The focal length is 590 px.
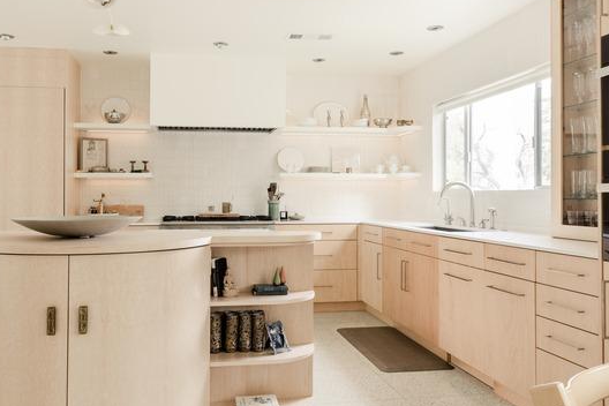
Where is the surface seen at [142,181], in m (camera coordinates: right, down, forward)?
(-1.68, -0.22, 6.32)

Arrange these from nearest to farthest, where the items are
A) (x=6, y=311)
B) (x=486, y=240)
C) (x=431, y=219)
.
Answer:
(x=6, y=311), (x=486, y=240), (x=431, y=219)

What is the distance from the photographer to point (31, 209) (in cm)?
564

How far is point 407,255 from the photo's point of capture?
4.67 m

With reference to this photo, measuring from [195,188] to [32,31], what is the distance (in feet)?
6.81

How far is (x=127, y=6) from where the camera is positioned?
447 centimetres

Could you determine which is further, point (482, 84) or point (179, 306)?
point (482, 84)

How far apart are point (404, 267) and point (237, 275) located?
220cm

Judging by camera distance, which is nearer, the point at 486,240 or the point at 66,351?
the point at 66,351

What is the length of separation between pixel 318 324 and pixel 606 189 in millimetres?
3486

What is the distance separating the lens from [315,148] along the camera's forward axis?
261 inches

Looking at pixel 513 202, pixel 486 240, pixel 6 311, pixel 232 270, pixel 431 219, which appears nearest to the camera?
pixel 6 311

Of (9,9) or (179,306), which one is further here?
(9,9)

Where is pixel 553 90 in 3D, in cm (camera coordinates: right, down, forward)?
(148, -67, 344)

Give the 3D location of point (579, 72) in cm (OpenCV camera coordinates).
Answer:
(158, -75, 331)

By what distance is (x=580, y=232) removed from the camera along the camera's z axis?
3.24 metres

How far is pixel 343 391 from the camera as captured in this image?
345 cm

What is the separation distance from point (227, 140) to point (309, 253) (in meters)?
3.72

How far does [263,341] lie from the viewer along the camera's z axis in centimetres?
277

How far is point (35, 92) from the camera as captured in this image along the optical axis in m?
5.66

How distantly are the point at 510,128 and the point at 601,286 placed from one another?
250 cm

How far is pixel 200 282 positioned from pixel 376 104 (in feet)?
15.3

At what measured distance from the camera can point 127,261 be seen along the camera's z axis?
222cm
